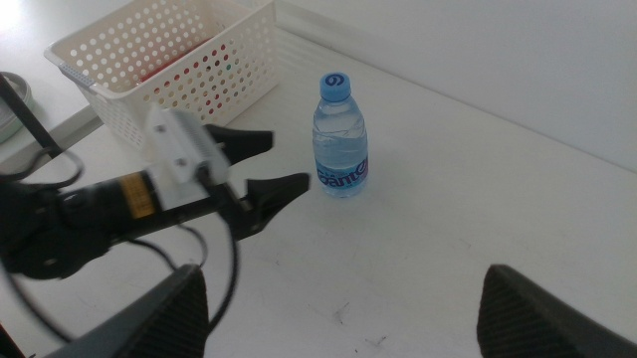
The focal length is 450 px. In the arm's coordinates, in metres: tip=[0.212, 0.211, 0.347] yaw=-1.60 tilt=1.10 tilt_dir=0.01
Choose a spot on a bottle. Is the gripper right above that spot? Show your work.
Bottle: pixel (341, 138)
Going straight down, the gripper lands: below the picture
Error right in the picture ≈ 0.001 m
Error up in the picture ≈ 0.309 m
Picture right, in the arm's axes = (cos(yaw), sin(yaw)) = (cos(-1.60), sin(-1.60)) = (-0.029, -1.000)
Picture up, in the arm's axes = (-sin(yaw), cos(yaw)) = (1.000, -0.029)
Move = error right × picture right + error up × picture up = 0.001 × (-0.029, -1.000) + 0.309 × (1.000, -0.029) = (0.309, -0.010) m
Target = tip + move = (0.212, 0.211) + (0.309, -0.010) = (0.521, 0.201) m
Length of the move = √(0.309² + (-0.010)²) = 0.309 m
Lined up (within 0.02 m)? 0.309 ≥ 0.02, so no
